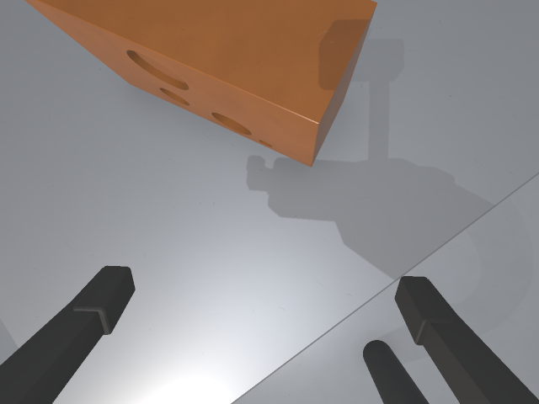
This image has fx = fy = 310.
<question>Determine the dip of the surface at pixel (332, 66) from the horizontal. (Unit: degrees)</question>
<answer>Approx. 0 deg.</answer>
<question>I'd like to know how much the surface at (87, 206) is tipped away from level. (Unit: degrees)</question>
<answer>Approx. 0 deg.</answer>
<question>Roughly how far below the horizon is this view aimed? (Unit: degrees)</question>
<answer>Approx. 83 deg.</answer>
